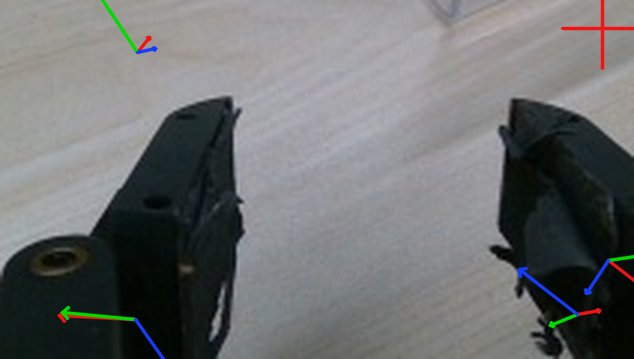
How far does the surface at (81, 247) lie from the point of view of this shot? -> 0.072 m
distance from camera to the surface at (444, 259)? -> 0.151 m
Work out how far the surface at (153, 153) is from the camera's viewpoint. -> 0.086 m
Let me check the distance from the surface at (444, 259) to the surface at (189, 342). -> 0.086 m
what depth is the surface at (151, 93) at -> 0.171 m
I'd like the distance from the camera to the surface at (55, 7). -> 0.184 m
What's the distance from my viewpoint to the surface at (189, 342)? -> 0.077 m
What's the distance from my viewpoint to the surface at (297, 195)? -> 0.158 m
